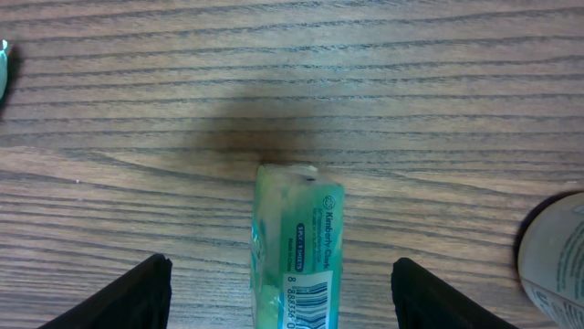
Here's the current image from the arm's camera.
Compute the lateral displacement of the barcode at (307, 293) from the center of the fingertips. Measure in cm. Use signs: + is right.
=> 0.5
